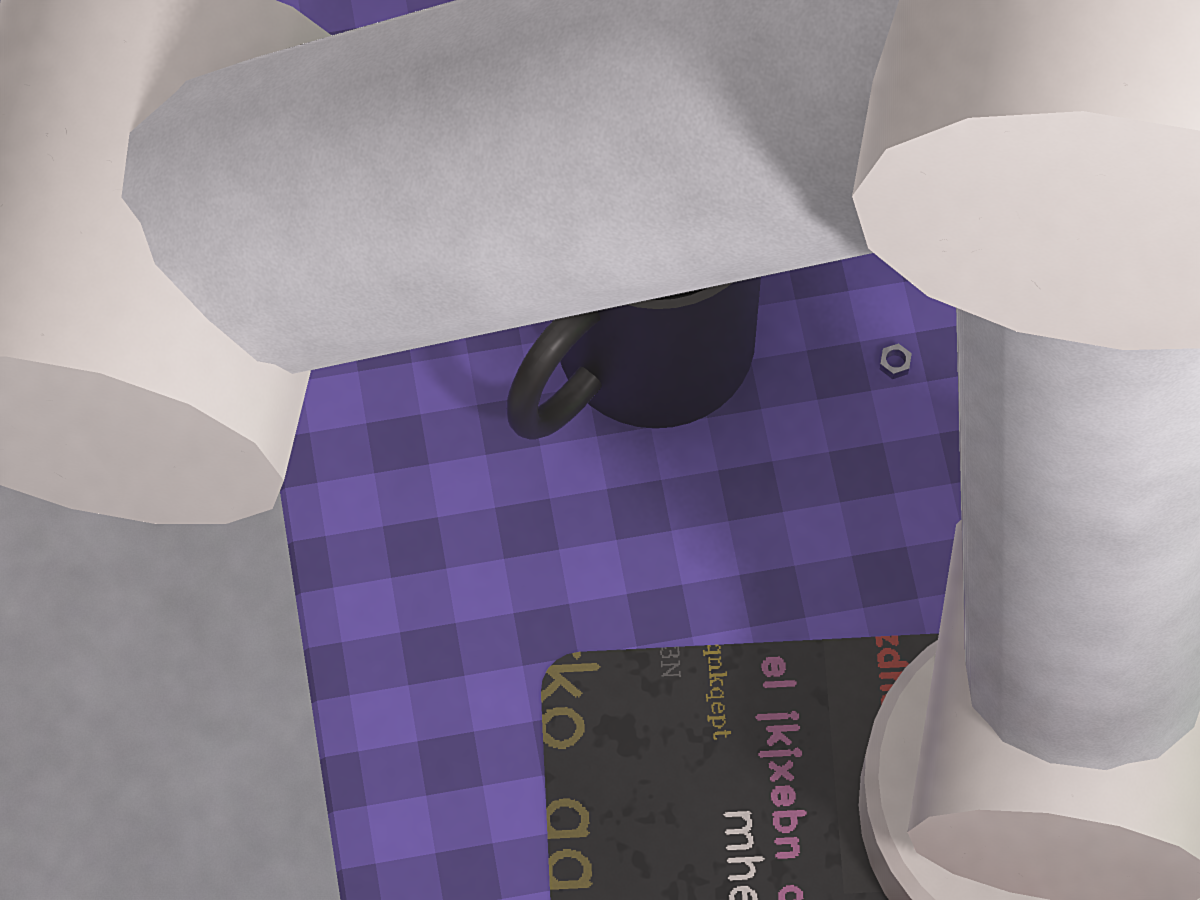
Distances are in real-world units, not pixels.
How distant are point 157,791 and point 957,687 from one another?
963 millimetres

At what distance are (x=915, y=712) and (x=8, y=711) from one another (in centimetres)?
91.9

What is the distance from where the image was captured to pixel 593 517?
104.7 centimetres

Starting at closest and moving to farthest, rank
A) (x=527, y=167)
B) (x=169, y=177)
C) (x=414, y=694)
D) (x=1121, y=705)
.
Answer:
(x=527, y=167) < (x=169, y=177) < (x=1121, y=705) < (x=414, y=694)

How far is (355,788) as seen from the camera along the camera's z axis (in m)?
1.01

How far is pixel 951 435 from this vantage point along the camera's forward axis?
105.7 cm

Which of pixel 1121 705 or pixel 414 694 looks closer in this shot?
pixel 1121 705

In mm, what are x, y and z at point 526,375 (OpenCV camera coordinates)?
(-23, -23, 985)

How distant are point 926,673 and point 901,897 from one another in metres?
0.07

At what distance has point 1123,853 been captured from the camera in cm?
86.9

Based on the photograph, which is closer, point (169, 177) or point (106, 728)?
point (169, 177)

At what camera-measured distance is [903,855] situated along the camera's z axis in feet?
3.17

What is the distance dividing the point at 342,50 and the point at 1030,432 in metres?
0.16

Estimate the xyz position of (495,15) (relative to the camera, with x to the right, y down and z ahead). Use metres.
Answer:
(-0.020, -0.083, 0.609)

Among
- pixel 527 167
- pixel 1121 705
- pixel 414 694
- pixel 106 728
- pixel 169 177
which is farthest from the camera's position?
pixel 106 728

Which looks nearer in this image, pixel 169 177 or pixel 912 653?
pixel 169 177

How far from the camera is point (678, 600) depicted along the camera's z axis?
1036mm

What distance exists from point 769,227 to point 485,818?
45.9 centimetres

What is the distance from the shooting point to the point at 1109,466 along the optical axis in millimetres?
665

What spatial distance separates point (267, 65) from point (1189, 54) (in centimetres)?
21.4

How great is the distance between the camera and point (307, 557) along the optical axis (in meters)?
1.04

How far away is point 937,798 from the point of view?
872mm

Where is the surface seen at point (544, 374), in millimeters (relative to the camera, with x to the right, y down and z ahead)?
(-17, -23, 984)
